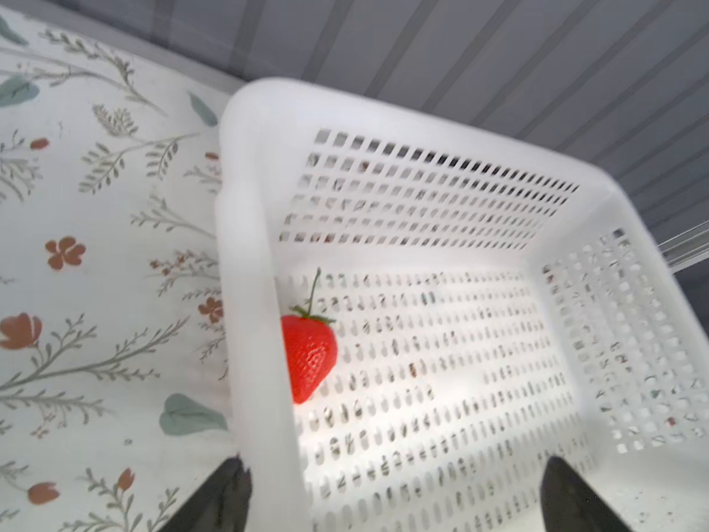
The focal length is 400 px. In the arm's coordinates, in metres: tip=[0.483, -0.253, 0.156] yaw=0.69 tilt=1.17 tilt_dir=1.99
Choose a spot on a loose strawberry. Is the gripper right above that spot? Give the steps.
Loose strawberry: at (309, 354)
Spot straight below the gripper: (241, 519)
Gap right in the picture: about 0.009 m
Gap up in the picture: about 0.063 m
Picture right, in the arm's axes = (cos(yaw), sin(yaw)) = (cos(0.69), sin(0.69)) = (0.771, 0.637)
Picture up, in the arm's axes = (-sin(yaw), cos(yaw)) = (-0.637, 0.771)
Move = gap right * picture right + gap up * picture up = 0.009 * (0.771, 0.637) + 0.063 * (-0.637, 0.771) = (-0.033, 0.054) m
New position = tip + move = (0.483, -0.253) + (-0.033, 0.054) = (0.450, -0.199) m
Length of the move = sqrt((-0.033)^2 + 0.054^2) = 0.063 m
Lined up (within 0.02 m)? 0.063 >= 0.02, so no
